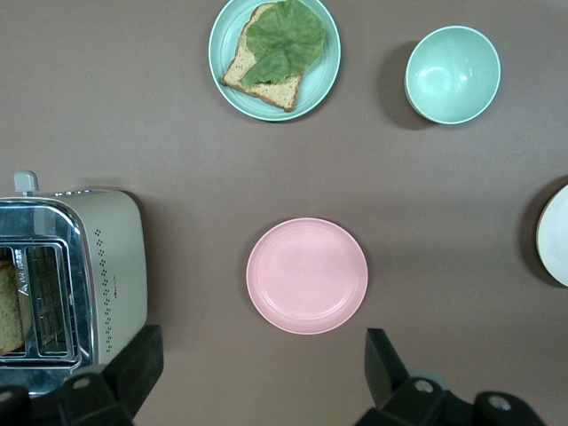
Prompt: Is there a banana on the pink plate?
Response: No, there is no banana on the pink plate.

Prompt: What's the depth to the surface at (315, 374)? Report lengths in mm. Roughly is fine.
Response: Close to 614 millimeters.

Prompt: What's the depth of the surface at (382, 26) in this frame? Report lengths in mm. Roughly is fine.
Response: The camera is 531 millimeters from the surface at (382, 26).

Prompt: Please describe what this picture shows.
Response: The picture shows a greyish-brown surface viewed from above, holding a toaster, several pieces of tableware and a slice of bread topped with a green leaf, with black gripper parts visible along the bottom edge.

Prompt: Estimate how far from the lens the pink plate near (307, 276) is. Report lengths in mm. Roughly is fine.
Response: Approximately 582 millimeters.

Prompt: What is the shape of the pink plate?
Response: Round and flat

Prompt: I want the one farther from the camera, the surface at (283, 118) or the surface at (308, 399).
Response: That's the surface at (308, 399).

